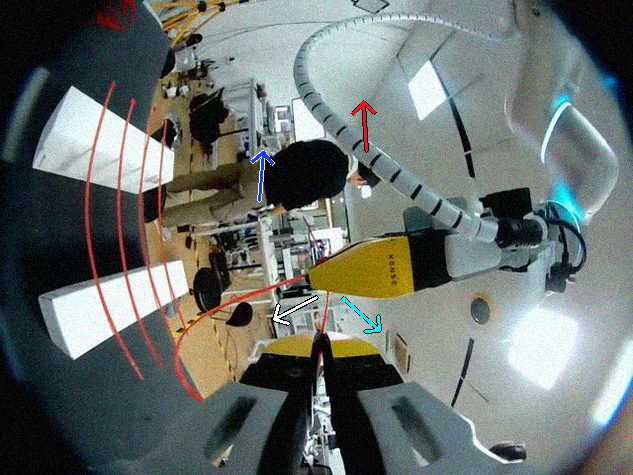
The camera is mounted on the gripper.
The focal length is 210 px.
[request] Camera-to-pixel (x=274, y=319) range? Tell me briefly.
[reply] It's about 4.30 meters away.
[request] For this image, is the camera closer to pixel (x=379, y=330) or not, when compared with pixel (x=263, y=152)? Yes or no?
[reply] no
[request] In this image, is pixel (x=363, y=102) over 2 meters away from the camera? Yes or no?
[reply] yes
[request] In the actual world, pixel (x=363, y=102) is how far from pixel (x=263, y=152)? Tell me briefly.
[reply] That's roughly 2.90 meters.
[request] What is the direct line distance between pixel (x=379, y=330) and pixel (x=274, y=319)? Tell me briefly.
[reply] Estimated: 2.54 meters.
